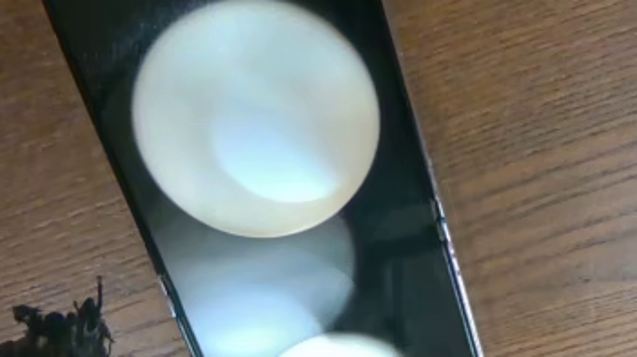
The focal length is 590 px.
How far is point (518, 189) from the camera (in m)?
0.149
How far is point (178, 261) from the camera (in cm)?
14.3
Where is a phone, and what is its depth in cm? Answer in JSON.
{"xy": [215, 4], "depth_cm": 12.8}
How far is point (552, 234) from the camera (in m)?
0.152
